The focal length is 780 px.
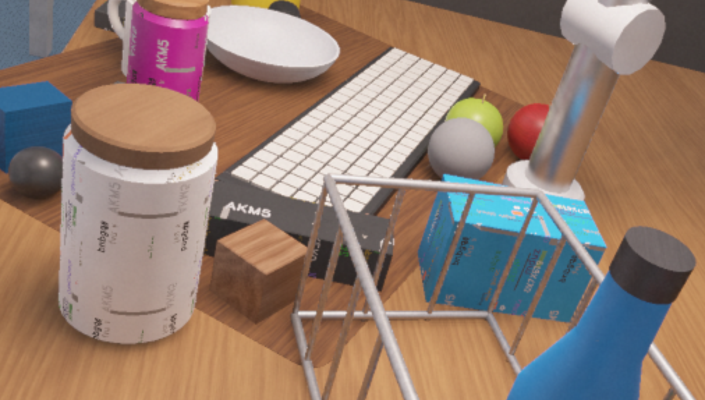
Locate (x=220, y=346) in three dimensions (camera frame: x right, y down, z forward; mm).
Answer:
(-87, 98, 531)

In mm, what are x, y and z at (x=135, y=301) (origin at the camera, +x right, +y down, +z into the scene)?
(-130, 62, 490)

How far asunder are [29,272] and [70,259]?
8.3cm

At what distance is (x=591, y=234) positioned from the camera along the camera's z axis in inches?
23.70

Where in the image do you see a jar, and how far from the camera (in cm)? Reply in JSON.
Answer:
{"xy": [169, 35], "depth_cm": 68.9}

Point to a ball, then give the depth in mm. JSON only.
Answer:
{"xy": [36, 173], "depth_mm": 597}

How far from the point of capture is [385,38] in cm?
109.6

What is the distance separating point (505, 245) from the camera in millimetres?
589

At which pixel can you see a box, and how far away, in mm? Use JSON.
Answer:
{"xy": [495, 248], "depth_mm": 590}

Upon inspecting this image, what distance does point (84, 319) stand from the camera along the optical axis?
502mm

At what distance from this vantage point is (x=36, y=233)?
0.59 m

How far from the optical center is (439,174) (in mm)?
774

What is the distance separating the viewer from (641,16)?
0.64 meters

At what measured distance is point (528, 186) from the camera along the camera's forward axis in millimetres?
750
